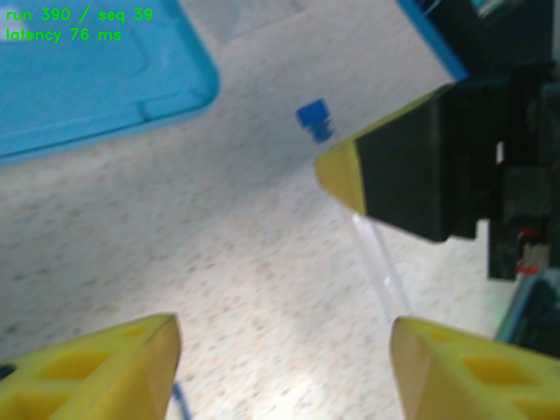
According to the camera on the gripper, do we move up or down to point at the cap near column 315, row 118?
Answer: up
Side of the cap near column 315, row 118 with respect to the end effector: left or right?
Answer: right
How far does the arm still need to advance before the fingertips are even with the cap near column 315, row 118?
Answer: 108 millimetres
